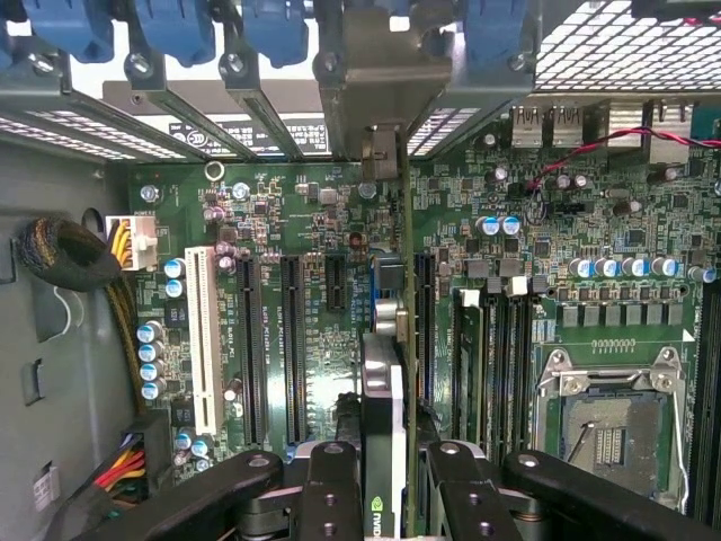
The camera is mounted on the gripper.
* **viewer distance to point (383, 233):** 0.208 meters
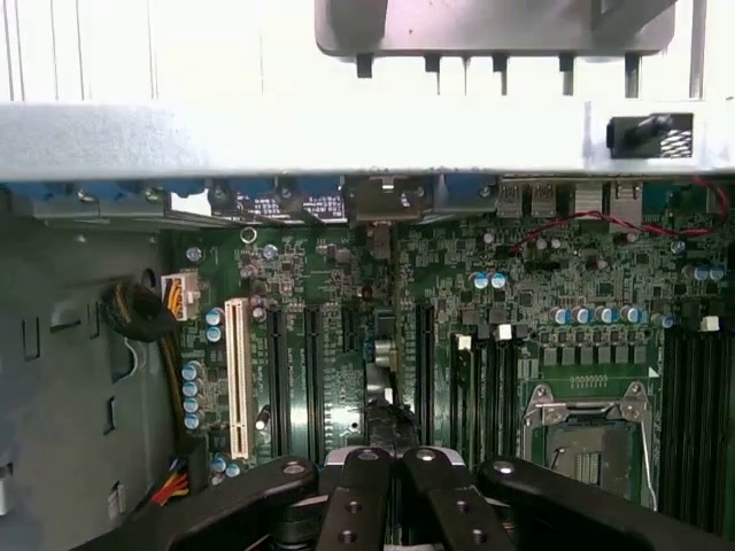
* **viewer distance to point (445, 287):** 0.251 meters
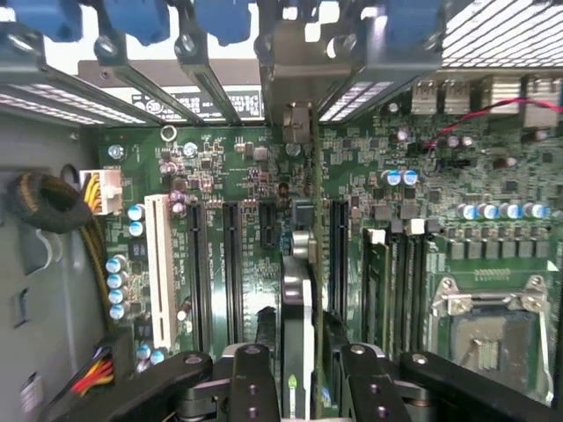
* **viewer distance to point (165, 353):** 0.206 meters
